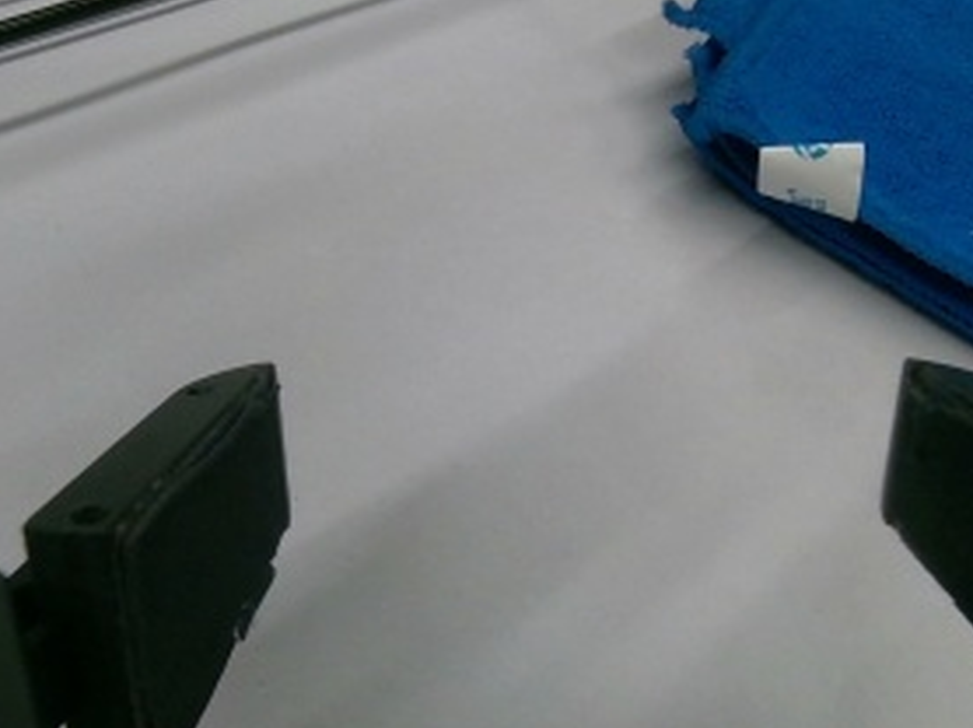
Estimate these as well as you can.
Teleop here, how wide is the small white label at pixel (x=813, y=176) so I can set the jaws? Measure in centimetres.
1.3
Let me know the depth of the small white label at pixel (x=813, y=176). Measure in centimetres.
16.3
